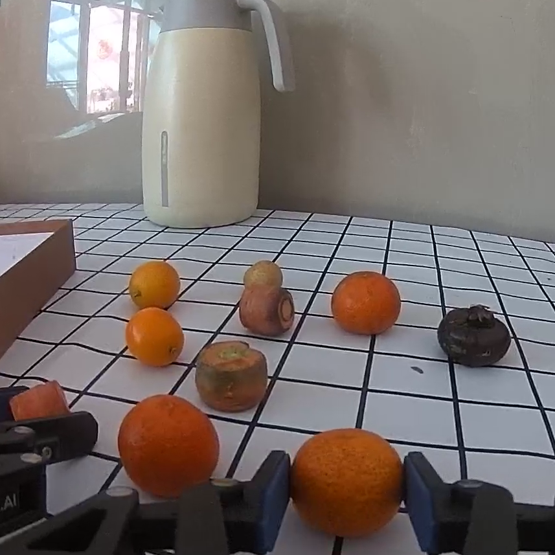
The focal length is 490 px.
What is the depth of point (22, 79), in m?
0.555
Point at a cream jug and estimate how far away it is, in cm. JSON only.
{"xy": [203, 102], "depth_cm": 43.0}
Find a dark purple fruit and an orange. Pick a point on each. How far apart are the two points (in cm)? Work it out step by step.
Dark purple fruit: at (474, 335), depth ≈ 26.9 cm
Orange: at (348, 481), depth ≈ 13.3 cm
Difference across the image ≈ 8.5 cm
Depth difference = 26.9 - 13.3 = 13.6 cm
Total distance = √(difference across the image² + depth difference²) = √(8.5² + 13.6²) = 16.0 cm
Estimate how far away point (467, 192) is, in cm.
57.0
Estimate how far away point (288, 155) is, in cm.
57.8
